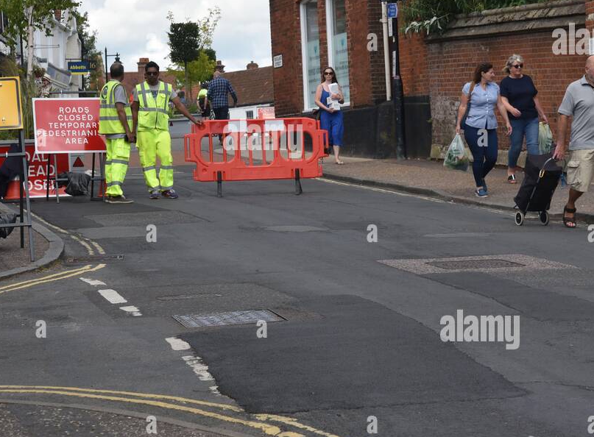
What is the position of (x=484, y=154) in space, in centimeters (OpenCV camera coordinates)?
(270, -93, 1716)

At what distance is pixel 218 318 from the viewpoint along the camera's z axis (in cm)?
866

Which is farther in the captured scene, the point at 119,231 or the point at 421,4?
the point at 421,4

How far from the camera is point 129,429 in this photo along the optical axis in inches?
218

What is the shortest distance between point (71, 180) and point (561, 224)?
8.12m

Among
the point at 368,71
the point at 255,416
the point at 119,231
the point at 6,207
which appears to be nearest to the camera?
the point at 255,416

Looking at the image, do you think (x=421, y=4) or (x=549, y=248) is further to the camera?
(x=421, y=4)

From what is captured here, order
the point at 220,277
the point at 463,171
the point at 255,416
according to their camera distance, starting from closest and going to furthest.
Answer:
the point at 255,416, the point at 220,277, the point at 463,171

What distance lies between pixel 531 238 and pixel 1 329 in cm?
658

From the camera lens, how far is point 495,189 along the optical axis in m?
18.3

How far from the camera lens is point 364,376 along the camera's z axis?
680 centimetres

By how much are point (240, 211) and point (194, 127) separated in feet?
7.83

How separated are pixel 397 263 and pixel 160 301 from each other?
278 centimetres

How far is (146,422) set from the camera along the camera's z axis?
566cm

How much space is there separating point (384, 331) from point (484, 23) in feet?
48.7

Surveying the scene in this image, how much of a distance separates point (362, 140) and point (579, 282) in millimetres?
17193

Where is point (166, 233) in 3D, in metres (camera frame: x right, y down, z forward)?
(-1.55, 0.18, 14.10)

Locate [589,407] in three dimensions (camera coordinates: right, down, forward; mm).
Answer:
(1477, 955, 6090)

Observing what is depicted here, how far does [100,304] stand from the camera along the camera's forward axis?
31.1ft

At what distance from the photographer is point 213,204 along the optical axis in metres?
17.4

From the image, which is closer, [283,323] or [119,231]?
[283,323]

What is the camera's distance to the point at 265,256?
39.2ft

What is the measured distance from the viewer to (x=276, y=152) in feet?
61.9
